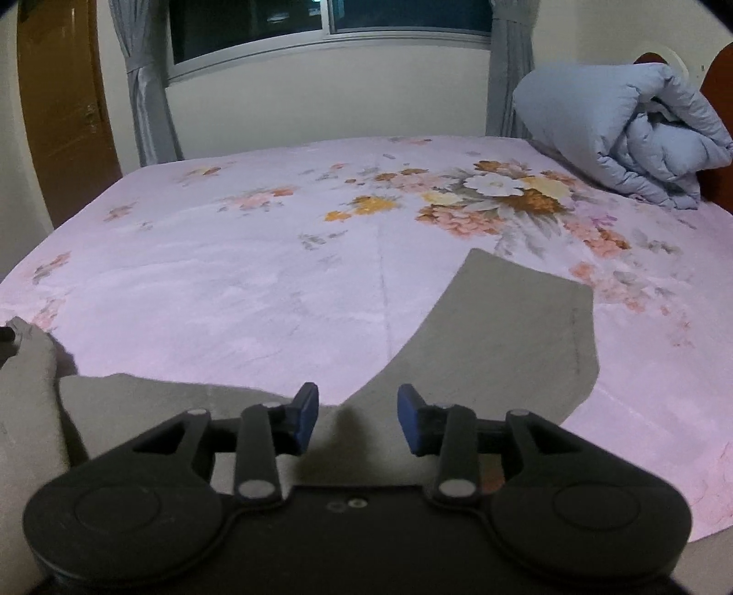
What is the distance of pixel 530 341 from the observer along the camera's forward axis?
25.7 centimetres

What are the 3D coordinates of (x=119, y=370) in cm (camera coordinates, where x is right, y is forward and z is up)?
(-22.9, 26.1, -5.4)

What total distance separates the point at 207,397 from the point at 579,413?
26.6 cm

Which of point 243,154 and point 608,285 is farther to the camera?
point 243,154

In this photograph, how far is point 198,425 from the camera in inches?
3.16

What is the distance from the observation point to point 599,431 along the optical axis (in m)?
0.183

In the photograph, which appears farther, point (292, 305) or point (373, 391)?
point (292, 305)

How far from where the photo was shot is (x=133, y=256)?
457mm

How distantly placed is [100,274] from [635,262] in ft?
2.605

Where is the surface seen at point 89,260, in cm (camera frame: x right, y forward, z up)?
(-51.1, 48.4, 9.8)

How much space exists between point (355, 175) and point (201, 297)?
1.388 feet

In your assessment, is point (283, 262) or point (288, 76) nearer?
point (283, 262)

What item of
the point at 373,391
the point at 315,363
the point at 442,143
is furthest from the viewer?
the point at 442,143

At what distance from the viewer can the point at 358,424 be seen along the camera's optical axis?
0.630ft

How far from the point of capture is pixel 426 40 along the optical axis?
1151mm

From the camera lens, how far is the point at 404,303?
12.10 inches

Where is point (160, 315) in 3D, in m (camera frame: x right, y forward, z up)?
(-0.216, 0.322, -0.003)

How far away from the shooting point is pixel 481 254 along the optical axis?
1.197 feet

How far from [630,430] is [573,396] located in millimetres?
55

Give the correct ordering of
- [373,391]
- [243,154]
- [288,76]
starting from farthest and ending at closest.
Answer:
1. [288,76]
2. [243,154]
3. [373,391]

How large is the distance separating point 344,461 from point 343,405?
0.131 ft

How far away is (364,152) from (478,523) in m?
0.872

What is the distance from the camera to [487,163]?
0.700 m
